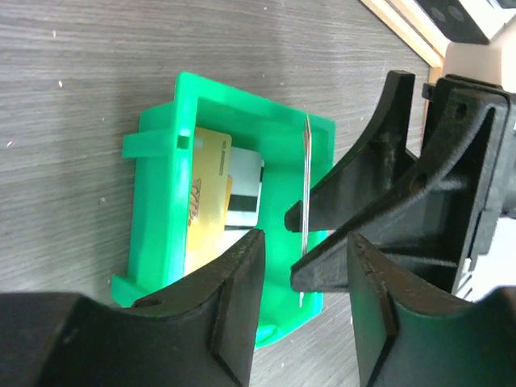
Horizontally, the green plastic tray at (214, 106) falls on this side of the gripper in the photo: left
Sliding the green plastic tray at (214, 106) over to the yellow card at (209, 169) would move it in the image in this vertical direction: down.
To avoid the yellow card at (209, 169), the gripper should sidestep right.
